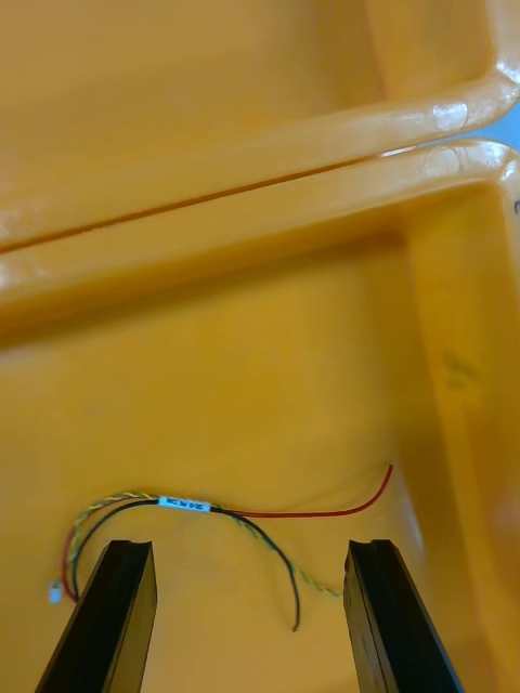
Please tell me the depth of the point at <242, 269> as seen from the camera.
approximately 19.9 cm

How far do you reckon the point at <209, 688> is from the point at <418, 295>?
approximately 22.9 cm

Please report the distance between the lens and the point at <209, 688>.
approximately 22.1 cm

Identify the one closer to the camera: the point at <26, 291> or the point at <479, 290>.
the point at <26, 291>

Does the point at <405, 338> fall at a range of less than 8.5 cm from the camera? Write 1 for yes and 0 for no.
0

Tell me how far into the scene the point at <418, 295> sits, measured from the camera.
approximately 20.7 cm

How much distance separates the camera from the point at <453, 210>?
approximately 16.8 cm

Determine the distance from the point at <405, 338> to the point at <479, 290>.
approximately 4.9 cm

